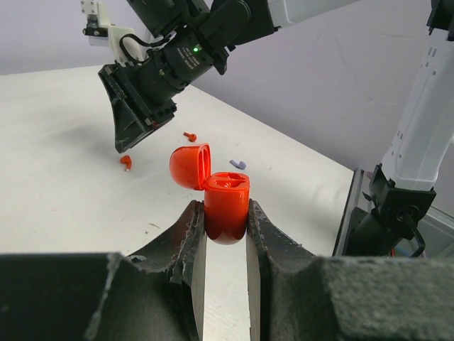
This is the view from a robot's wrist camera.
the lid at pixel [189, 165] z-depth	12.2 cm
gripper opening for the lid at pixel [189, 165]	2.0 cm
